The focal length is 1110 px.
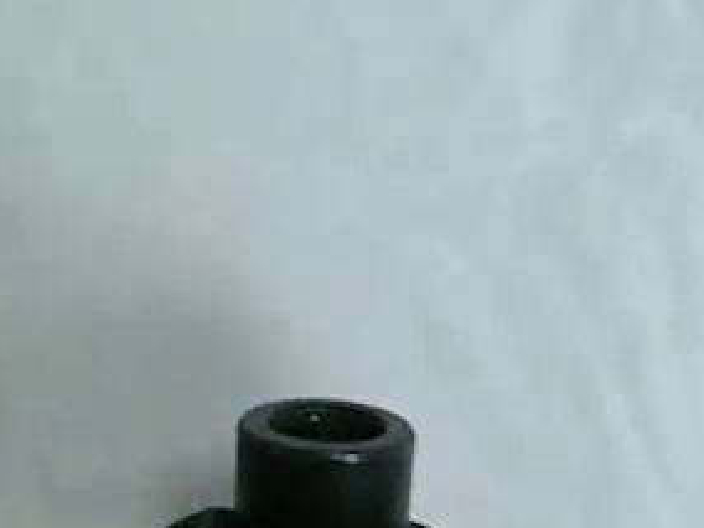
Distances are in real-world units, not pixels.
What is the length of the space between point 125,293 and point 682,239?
72 mm

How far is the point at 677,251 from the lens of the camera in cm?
14.3

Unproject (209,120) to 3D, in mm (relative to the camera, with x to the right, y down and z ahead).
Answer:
(-18, -18, 144)

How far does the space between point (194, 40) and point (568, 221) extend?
0.170ft

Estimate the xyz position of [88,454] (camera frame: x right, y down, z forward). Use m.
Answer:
(-0.036, 0.026, 0.148)

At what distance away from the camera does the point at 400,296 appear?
0.145 m

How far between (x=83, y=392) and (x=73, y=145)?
0.032 m

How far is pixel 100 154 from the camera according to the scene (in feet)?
0.474

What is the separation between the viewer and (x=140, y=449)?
14.8cm

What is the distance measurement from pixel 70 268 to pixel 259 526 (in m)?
0.045

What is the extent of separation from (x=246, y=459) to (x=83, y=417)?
1.35 inches

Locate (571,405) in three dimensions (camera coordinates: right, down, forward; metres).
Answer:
(0.029, 0.019, 0.146)

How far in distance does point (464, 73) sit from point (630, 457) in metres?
0.054

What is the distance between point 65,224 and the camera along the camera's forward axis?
145 millimetres

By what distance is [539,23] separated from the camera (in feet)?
0.463

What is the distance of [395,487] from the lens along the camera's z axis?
0.402ft

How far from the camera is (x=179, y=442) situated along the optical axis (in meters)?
0.148

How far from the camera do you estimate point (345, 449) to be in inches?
4.68
